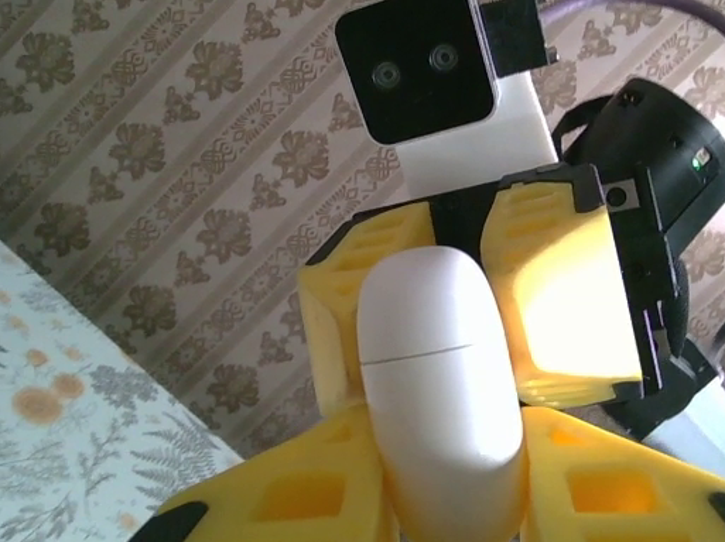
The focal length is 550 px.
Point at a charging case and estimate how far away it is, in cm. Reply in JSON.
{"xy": [438, 390], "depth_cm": 6.9}
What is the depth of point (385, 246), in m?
0.126
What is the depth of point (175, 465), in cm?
55.6
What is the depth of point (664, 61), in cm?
64.5
